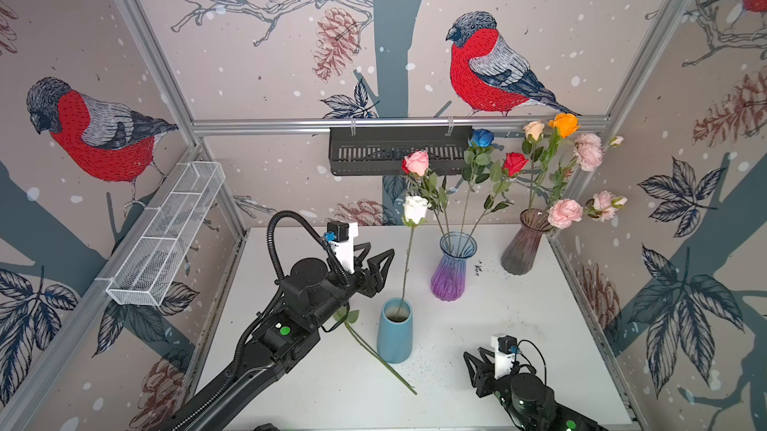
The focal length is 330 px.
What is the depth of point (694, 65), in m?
0.708
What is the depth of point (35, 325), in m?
0.548
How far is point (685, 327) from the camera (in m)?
0.723
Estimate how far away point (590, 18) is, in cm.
79.1
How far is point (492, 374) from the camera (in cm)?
70.1
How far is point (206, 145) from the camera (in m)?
1.021
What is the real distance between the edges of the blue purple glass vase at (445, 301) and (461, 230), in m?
0.241
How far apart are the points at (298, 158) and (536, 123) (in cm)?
72.2
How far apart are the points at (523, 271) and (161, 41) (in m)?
1.197
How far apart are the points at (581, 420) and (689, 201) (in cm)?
52.4
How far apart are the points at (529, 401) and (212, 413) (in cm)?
51.5
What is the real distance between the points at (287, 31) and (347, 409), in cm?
95.9
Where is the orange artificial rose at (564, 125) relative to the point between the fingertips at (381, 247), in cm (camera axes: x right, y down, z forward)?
49.5, -33.7, 21.9
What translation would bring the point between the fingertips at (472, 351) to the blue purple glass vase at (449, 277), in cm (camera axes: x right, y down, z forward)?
0.5, -16.3, 29.2
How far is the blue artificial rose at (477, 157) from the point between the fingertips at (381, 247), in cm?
39.2
